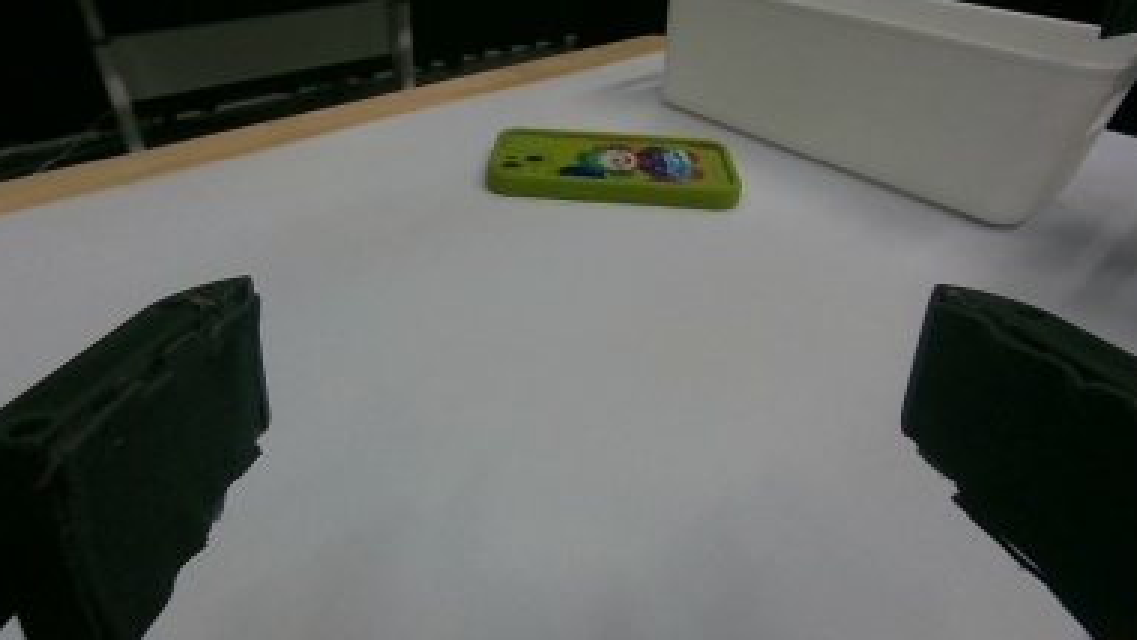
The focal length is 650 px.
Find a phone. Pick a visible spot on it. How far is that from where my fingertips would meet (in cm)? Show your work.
Where the fingertips would meet: at (578, 324), depth ≈ 11.4 cm
Phone: at (626, 168), depth ≈ 39.5 cm
Ahead = object depth − fingertip depth = 39.5 − 11.4 = 28.1 cm
Right of the fingertips ≈ 5.3 cm
Down from the fingertips ≈ -7.6 cm
Straight-line distance = √(ahead² + right² + down²) = √(28.1² + 5.3² + (-7.6)²) = 29.6 cm
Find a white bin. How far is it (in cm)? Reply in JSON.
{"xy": [952, 97], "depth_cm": 35.3}
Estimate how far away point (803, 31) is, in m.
0.40
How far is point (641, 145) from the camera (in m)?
0.43
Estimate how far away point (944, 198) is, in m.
0.38
